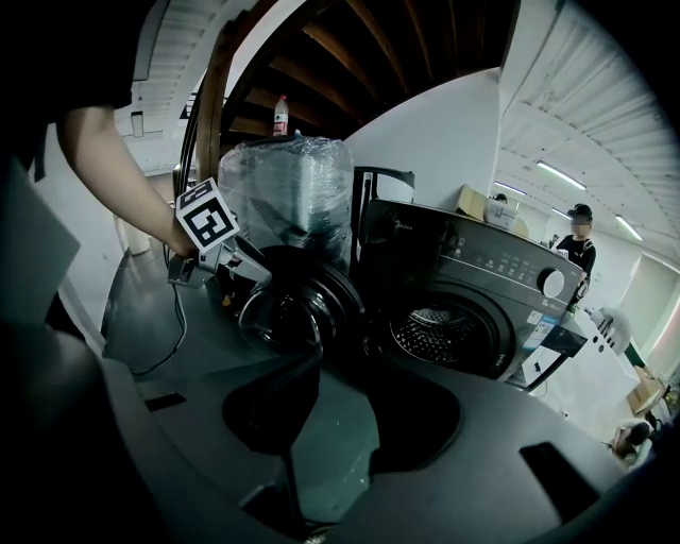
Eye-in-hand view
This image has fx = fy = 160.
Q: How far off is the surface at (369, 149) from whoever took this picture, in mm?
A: 1424
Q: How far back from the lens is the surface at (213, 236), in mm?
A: 182
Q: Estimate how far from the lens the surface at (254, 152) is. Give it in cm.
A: 50.2
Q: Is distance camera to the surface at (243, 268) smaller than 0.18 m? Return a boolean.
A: False
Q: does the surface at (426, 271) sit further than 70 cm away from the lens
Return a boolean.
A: False
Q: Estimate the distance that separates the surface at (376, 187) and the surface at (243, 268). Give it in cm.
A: 118.4
